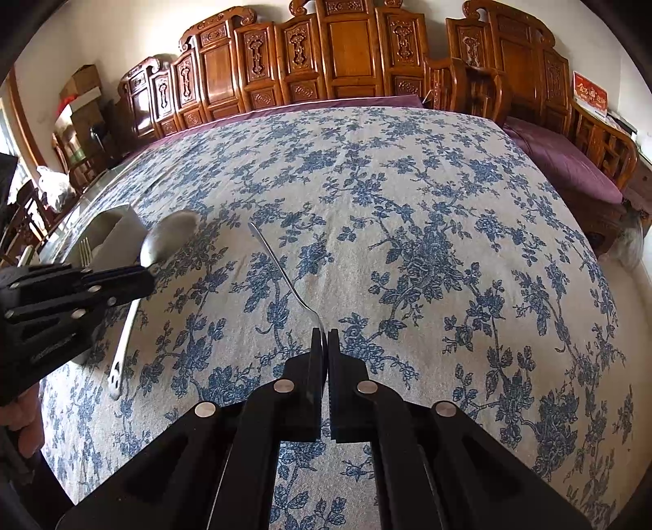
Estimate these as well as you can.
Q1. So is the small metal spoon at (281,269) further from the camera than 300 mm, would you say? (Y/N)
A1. N

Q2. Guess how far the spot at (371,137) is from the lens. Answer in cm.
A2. Looks like 35.1 cm.

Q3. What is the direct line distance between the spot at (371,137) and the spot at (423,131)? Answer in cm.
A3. Around 9.8 cm.

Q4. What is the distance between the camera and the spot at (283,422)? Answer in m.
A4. Roughly 0.067 m from the viewpoint.

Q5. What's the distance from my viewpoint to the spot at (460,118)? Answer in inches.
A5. Roughly 16.0 in.

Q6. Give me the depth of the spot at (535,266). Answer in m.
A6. The camera is 0.169 m from the spot at (535,266).

